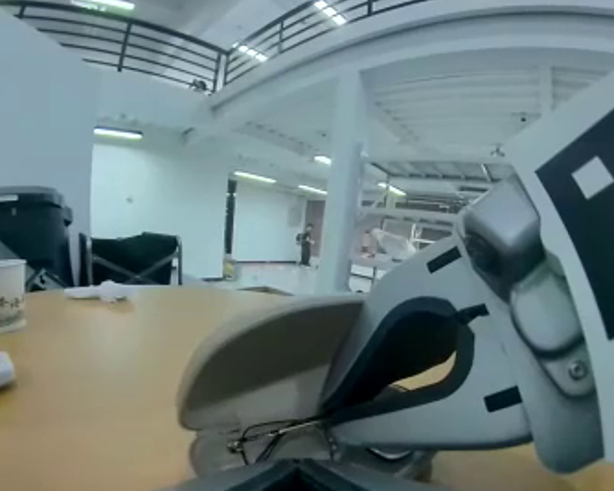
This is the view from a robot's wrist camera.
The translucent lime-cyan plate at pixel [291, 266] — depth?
I'd need a view that shows the translucent lime-cyan plate, and this one doesn't.
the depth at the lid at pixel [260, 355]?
12.4 cm
